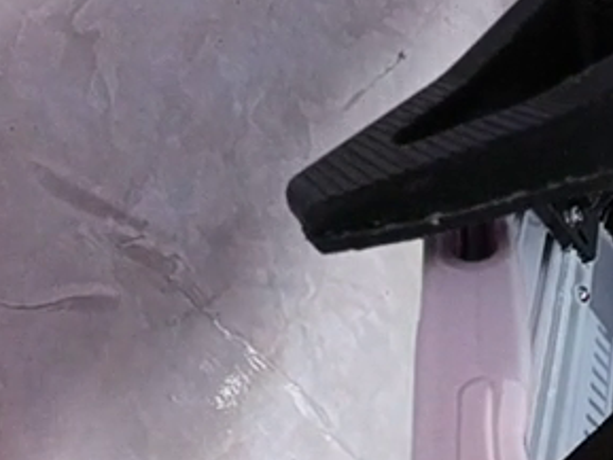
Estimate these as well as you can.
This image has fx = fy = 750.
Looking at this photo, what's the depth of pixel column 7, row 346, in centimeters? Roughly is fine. Pixel column 7, row 346 sits about 19 centimeters away.
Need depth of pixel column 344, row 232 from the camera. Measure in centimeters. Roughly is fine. Roughly 9 centimeters from the viewpoint.
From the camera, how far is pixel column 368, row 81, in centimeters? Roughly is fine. 34 centimeters from the camera.
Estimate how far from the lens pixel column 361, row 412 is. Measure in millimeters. Pixel column 361, row 412 sits about 272 millimeters away.
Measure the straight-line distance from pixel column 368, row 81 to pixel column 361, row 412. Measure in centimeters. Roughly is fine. Looks like 15 centimeters.
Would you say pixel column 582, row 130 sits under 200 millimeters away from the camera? Yep
